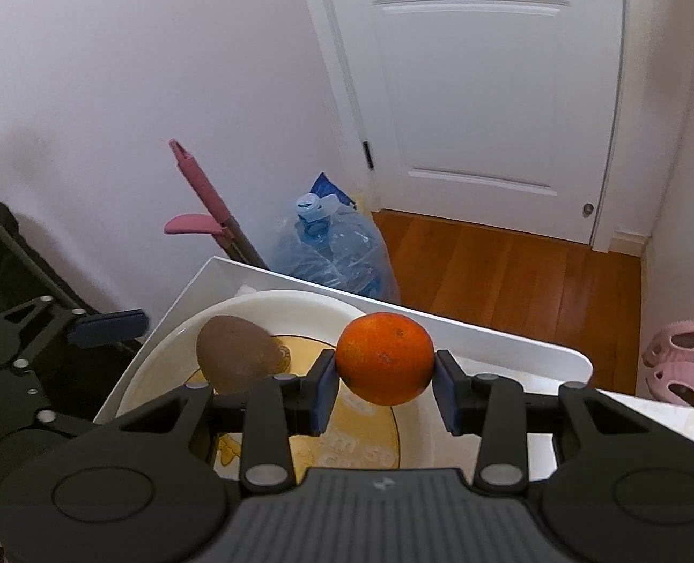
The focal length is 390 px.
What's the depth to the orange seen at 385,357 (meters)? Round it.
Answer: Roughly 0.12 m
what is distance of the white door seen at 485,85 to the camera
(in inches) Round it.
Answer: Roughly 36 in
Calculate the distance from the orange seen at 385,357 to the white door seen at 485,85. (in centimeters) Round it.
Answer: Roughly 102 cm
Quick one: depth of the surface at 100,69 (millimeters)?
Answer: Roughly 530 mm
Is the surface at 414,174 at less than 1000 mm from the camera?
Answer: No
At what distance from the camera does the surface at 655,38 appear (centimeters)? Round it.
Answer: Roughly 57 cm
